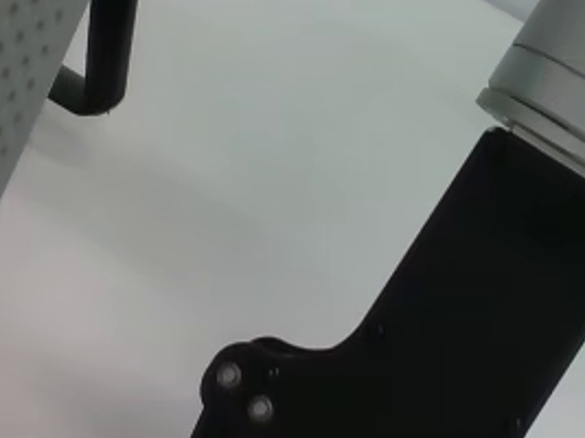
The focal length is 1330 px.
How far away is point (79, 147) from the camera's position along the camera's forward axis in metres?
0.497

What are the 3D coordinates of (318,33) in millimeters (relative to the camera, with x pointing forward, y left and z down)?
(687, -13, -96)

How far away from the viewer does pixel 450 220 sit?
0.919 feet

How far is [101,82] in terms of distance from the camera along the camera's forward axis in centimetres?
47.0

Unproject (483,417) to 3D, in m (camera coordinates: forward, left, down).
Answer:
(0.278, -0.039, 0.041)

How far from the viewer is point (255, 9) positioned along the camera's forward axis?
676mm

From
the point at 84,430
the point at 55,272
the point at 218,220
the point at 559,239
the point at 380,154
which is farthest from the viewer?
the point at 380,154

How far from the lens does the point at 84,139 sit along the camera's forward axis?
503 millimetres

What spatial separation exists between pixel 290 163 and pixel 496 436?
11.34 inches

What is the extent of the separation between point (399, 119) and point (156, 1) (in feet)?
0.422

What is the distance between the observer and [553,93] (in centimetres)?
27.5

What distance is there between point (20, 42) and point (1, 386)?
110mm

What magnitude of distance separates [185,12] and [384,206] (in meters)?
0.151

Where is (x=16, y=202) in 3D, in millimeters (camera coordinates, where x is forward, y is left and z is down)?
(451, 90, -6)

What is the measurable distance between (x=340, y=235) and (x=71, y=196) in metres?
0.110

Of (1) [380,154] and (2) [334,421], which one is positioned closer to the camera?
(2) [334,421]

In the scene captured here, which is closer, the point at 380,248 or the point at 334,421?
the point at 334,421

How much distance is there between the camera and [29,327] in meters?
0.402

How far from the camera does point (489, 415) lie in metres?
0.278

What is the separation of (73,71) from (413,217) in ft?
0.517

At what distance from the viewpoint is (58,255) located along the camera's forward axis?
436 mm

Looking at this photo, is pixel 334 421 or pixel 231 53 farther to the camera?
pixel 231 53

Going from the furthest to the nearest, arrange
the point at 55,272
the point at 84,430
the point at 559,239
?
1. the point at 55,272
2. the point at 84,430
3. the point at 559,239
